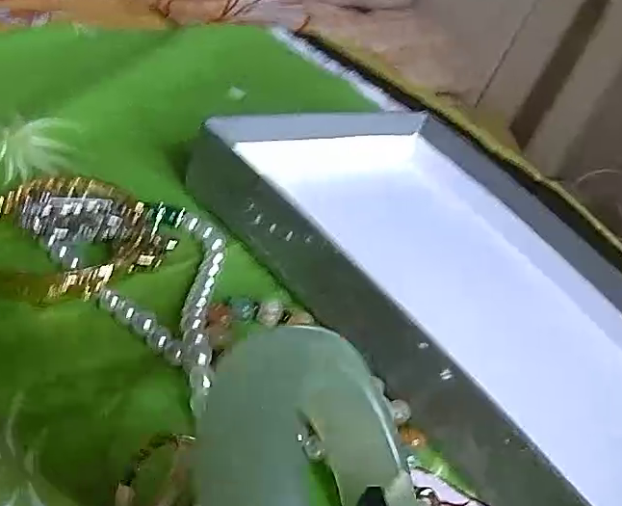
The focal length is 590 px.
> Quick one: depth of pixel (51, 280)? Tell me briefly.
Approximately 176 mm.
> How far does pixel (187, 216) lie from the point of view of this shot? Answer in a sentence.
It's about 236 mm away.
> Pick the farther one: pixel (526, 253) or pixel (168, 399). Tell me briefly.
Looks like pixel (526, 253).
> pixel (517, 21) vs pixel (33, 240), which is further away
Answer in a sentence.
The farther one is pixel (517, 21).
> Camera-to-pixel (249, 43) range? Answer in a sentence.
I'd estimate 453 mm.
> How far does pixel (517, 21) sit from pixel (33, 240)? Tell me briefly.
roughly 1072 mm
